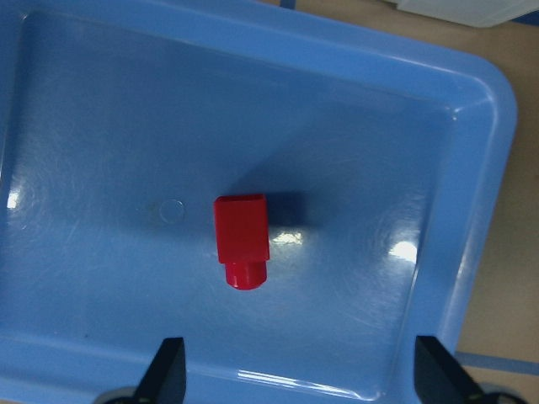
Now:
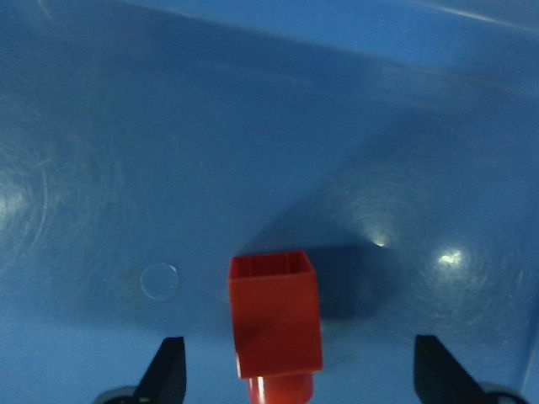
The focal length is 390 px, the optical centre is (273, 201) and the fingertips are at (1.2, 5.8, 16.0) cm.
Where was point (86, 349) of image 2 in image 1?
[123, 253]
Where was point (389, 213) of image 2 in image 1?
[323, 171]
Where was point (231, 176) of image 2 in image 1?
[218, 145]
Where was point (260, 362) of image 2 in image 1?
[231, 253]
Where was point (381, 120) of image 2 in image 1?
[321, 111]
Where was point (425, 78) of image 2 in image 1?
[354, 87]
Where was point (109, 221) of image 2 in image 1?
[140, 172]
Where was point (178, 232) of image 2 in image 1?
[184, 180]
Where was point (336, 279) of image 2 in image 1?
[286, 213]
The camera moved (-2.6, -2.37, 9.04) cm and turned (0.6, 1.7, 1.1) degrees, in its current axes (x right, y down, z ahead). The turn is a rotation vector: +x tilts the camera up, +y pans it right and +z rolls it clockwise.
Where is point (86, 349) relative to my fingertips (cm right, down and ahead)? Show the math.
Match in image 1: (123, 253)
Lens distortion: small
Corrected for the turn = (123, 253) rotated by (-0.6, -1.7, -1.1) degrees = (110, 261)
Disparity in y = 261 − 349 = -88 px
Pixels from centre = 261 − 201 = 60 px
Depth = (focal length × move down − pixels from centre × move ahead) ÷ disparity = (390 × (-2.37) − 60 × 9.04) ÷ (-88) = (-924.3 − 542.4) ÷ (-88) = -1466.7 ÷ (-88) = 16.7 cm
Right of the camera = (x − centre x) × depth ÷ focal length = (86 − 273) × 16.7 ÷ 390 = -8.0 cm
Down from the camera = (y − centre y) × depth ÷ focal length = (349 − 201) × 16.7 ÷ 390 = 6.3 cm
Offset = (right, down, depth) − fingertips = (-8.0, 6.3, 16.7) − (1.2, 5.8, 16.0) = (-9.2, 0.5, 0.7) cm
Between the fingers? no
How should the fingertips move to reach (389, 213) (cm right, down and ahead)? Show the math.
Match in image 1: (323, 171)
Lens distortion: small
Corrected for the turn = (323, 171) rotated by (-0.6, -1.7, -1.1) degrees = (311, 174)
Disparity in x = 311 − 389 = -78 px
Pixels from centre = 311 − 273 = 38 px
Depth = (focal length × move right − pixels from centre × move ahead) ÷ disparity = (390 × (-2.6) − 38 × 9.04) ÷ (-78) = (-1014 − 343.52) ÷ (-78) = -1357.52 ÷ (-78) = 17.4 cm
Right of the camera = (x − centre x) × depth ÷ focal length = (389 − 273) × 17.4 ÷ 390 = 5.2 cm
Down from the camera = (y − centre y) × depth ÷ focal length = (213 − 201) × 17.4 ÷ 390 = 0.5 cm
Offset = (right, down, depth) − fingertips = (5.2, 0.5, 17.4) − (1.2, 5.8, 16.0) = (4.0, -5.3, 1.4) cm
Between the fingers? no
